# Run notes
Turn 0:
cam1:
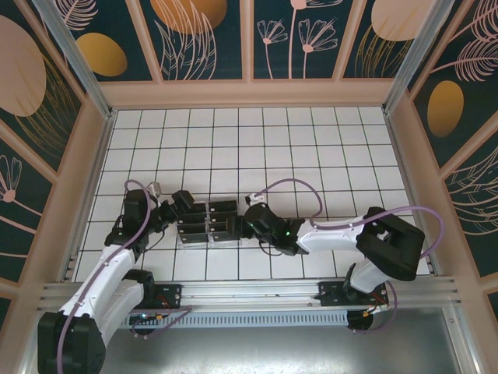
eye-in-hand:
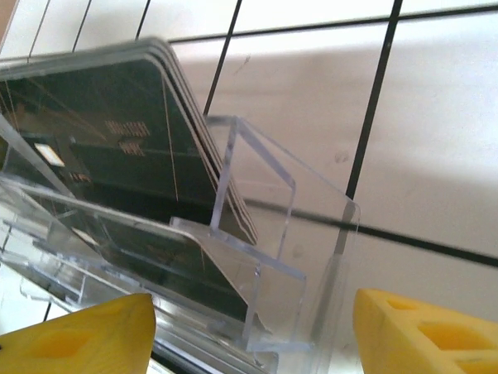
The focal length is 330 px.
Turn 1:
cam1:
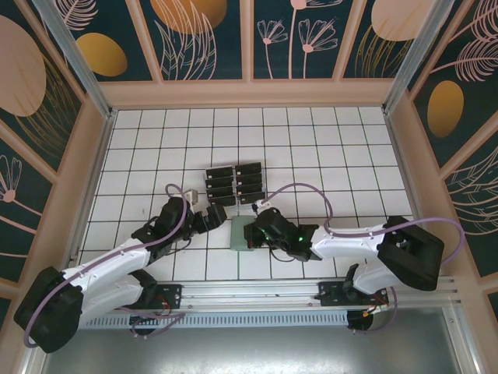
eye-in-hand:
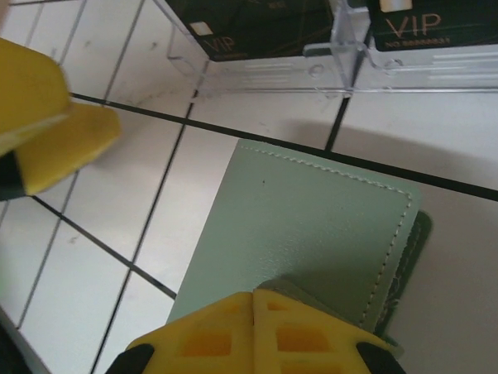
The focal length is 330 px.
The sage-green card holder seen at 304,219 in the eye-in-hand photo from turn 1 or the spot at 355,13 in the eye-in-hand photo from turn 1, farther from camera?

The spot at 355,13 in the eye-in-hand photo from turn 1 is more distant.

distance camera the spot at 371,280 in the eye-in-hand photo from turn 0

The camera is 0.133 meters from the spot at 371,280 in the eye-in-hand photo from turn 0.

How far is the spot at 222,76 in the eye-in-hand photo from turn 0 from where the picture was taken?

Roughly 0.204 meters.

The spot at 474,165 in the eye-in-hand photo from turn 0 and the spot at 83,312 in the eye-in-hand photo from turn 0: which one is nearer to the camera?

The nearer one is the spot at 83,312 in the eye-in-hand photo from turn 0.

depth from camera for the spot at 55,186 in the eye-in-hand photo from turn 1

Roughly 0.280 meters.

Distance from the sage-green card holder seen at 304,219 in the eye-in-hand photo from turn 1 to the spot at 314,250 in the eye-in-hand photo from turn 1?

Roughly 0.010 meters in a straight line.

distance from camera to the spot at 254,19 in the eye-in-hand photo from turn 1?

0.160 meters.

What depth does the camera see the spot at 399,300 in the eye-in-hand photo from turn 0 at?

0.081 meters.

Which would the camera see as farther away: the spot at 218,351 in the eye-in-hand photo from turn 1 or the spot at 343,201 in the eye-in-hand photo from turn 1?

the spot at 343,201 in the eye-in-hand photo from turn 1

